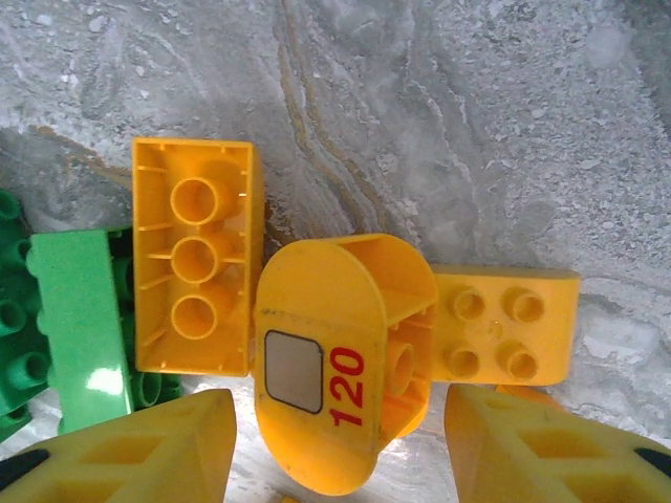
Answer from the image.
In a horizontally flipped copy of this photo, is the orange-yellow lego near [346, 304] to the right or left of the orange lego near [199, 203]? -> left
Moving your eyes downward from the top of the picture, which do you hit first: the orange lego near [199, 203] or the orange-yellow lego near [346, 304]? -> the orange lego
